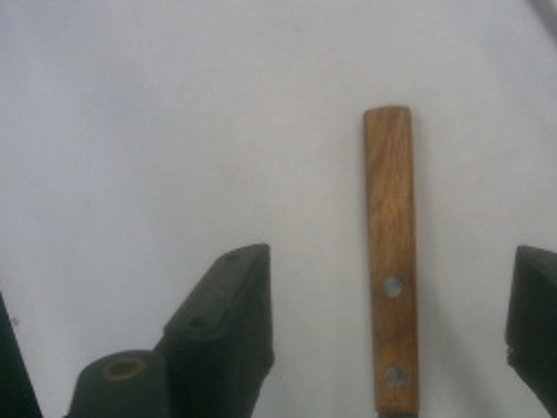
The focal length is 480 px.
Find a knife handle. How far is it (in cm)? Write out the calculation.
Location: (388, 128)
Edge pixels: (387, 108), (397, 412)
Apparent size = √((397 - 387)² + (412 - 108)²) = 304 px
Actual size ≈ 9.6 cm
Depth = focal length × actual size / apparent size = 480 × 9.6 / 304 = 15.2 cm
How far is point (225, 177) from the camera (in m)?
0.174
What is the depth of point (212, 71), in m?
0.182
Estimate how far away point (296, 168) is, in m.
0.171
